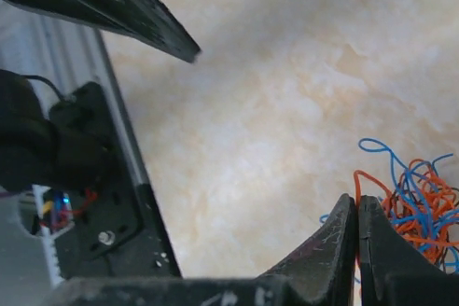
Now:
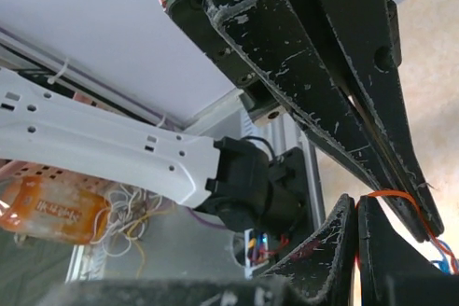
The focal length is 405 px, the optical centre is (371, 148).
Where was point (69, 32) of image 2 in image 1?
out of view
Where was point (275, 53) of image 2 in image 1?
moved
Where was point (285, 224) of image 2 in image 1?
[87, 173]
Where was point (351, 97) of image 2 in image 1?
moved
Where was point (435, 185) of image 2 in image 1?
[265, 102]
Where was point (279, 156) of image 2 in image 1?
[68, 95]
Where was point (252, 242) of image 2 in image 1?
[48, 205]
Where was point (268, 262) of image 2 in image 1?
[74, 224]
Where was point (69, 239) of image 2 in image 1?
out of view
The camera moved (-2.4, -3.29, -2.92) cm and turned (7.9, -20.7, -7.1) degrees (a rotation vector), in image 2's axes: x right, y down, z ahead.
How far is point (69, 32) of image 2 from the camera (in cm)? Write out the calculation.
Match in image 1: out of view, so can't triangulate
Estimated depth: about 59.8 cm
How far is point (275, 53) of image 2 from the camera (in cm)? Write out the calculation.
Match in image 1: it moved, so can't triangulate
Estimated depth: about 12.2 cm
